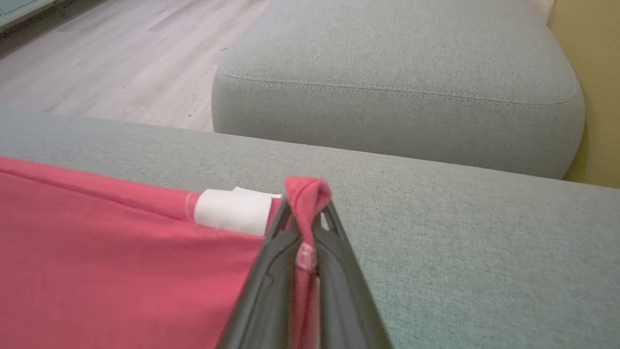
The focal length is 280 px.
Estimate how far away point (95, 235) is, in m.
0.16
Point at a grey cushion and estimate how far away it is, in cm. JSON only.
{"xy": [400, 60], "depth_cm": 38.6}
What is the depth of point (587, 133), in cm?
36.4
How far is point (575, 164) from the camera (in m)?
0.38
